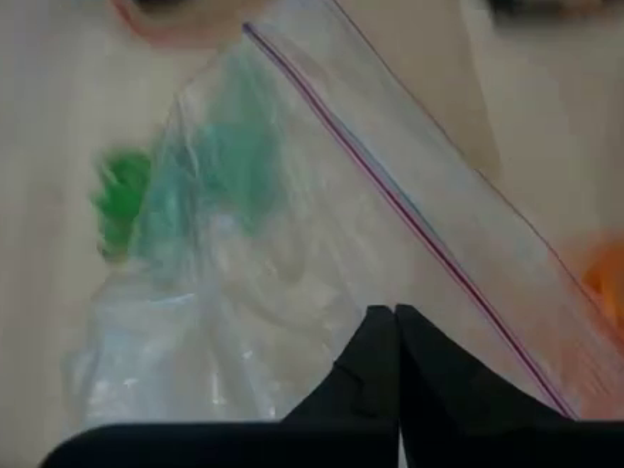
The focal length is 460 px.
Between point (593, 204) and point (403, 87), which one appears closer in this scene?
point (593, 204)

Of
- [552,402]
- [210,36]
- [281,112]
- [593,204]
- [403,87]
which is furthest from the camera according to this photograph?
[210,36]

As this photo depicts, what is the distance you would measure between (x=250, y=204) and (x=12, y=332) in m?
0.19

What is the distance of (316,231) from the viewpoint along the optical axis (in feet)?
0.91

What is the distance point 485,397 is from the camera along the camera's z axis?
61mm

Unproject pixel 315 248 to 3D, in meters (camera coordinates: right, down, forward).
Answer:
(0.003, 0.009, 0.275)

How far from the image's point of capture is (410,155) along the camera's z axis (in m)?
0.28

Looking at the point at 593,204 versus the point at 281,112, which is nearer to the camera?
the point at 593,204

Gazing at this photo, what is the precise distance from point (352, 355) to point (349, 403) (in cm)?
1.7

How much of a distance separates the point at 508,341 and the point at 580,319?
37 millimetres

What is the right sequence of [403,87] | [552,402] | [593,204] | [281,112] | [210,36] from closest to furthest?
[552,402]
[593,204]
[403,87]
[281,112]
[210,36]

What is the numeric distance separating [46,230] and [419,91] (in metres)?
0.28

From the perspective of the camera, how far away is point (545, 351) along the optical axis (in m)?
0.21

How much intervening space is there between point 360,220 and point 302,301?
5.8 centimetres

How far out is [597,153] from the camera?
0.24m

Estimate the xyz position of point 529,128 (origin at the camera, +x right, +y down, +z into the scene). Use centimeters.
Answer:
(12.6, -6.1, 25.6)

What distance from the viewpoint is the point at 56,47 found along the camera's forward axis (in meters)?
0.42

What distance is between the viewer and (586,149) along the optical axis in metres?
0.24

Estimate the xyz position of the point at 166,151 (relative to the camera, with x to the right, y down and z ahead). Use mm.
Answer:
(-102, -59, 338)

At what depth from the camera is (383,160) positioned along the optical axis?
0.28 metres

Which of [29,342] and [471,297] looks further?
[29,342]

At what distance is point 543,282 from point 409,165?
0.335 feet

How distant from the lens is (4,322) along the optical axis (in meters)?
0.33
